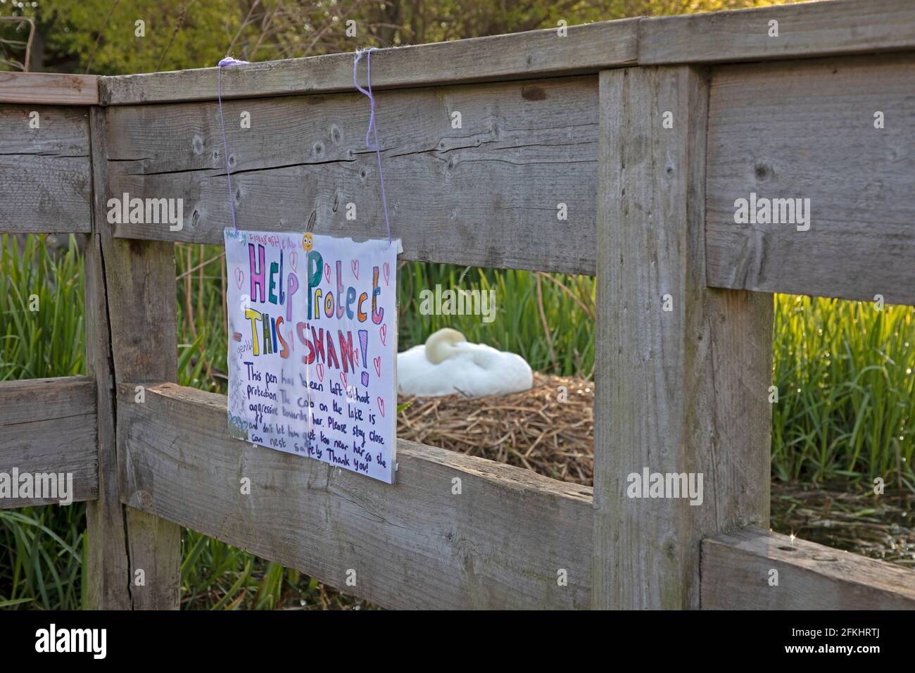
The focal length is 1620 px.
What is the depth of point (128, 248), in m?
3.50
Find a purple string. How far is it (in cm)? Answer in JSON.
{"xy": [372, 124], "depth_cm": 280.1}
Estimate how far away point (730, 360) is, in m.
2.40
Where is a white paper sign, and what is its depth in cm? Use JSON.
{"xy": [314, 346], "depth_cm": 294.4}
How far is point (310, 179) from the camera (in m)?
2.94
